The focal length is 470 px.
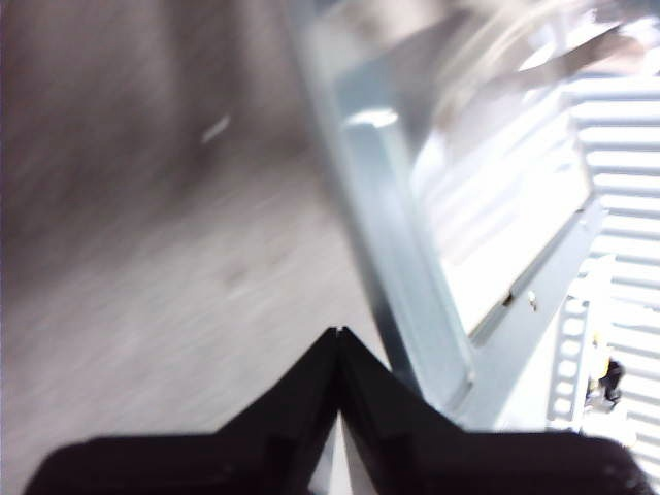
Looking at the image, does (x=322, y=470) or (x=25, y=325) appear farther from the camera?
(x=25, y=325)

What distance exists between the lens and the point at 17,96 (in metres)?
0.113

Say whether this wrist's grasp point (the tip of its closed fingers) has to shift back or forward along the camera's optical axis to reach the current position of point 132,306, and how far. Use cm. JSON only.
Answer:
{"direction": "forward", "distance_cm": 2.7}

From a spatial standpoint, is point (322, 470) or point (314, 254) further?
point (314, 254)

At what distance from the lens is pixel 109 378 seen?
14.8 cm

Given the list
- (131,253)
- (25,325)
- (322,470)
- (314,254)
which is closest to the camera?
(322,470)

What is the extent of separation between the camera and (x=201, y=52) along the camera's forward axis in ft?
0.500

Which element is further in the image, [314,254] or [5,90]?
[314,254]

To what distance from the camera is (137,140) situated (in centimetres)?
14.0

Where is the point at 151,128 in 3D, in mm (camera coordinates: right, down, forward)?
(-57, -37, 143)

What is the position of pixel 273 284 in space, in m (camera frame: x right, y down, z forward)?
(-0.028, 0.016, 0.205)

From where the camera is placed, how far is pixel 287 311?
0.216m

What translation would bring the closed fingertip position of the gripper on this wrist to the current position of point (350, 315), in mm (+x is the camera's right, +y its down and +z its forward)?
(6, 8, 138)

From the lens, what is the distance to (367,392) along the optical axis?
0.092 metres

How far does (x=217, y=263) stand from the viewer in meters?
0.175

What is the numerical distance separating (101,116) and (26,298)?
0.174ft

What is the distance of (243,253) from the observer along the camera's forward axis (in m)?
0.186

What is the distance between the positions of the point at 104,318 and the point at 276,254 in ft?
0.253

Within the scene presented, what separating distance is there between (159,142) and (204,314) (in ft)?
0.212

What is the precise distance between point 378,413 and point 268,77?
0.140m

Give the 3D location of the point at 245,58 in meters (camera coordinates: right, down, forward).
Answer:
(-0.033, -0.069, 0.169)

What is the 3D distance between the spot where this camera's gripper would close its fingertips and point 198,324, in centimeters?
7.3

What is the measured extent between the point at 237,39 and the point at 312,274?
109 mm

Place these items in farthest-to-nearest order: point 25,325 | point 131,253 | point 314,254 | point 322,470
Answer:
point 314,254, point 131,253, point 25,325, point 322,470

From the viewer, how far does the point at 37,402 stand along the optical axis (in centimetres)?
13.1

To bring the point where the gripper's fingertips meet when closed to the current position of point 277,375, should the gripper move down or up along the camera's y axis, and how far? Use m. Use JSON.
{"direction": "down", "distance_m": 0.030}

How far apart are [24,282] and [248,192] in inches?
3.22
